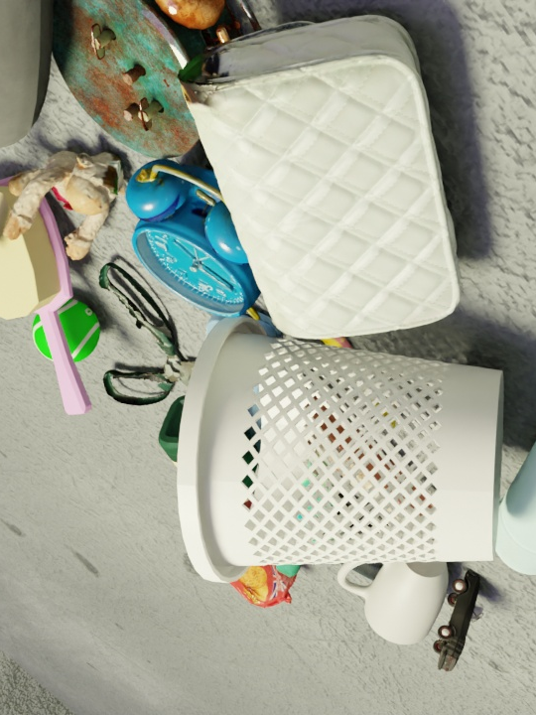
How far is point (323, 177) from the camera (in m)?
0.526
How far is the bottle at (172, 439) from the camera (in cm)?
87.2
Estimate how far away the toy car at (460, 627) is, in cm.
86.8
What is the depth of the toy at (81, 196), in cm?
74.6
